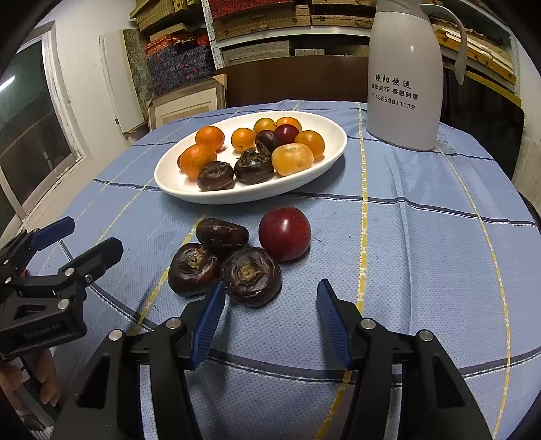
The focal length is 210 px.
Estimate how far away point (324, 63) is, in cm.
76.8
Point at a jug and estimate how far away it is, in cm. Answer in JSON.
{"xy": [402, 74], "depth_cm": 19.0}
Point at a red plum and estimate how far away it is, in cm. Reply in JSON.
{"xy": [284, 233], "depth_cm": 14.0}
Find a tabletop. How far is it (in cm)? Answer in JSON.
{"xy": [422, 243], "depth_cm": 14.8}
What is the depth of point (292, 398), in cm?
9.0
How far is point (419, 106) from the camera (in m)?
0.209
